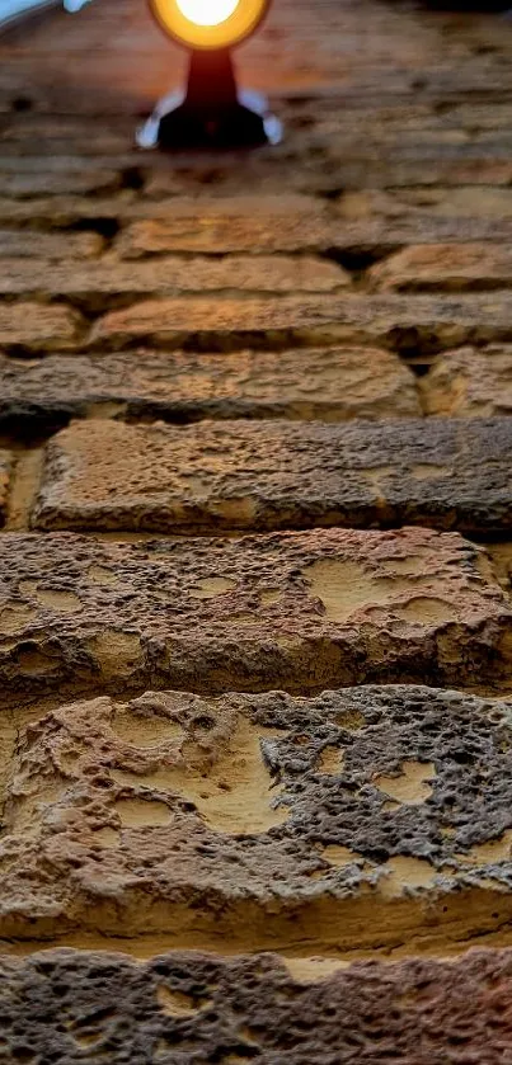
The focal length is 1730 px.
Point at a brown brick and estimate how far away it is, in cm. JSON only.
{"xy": [230, 229], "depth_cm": 171.5}
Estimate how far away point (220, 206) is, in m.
1.771
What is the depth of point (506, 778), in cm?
108.0
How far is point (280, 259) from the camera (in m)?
1.652
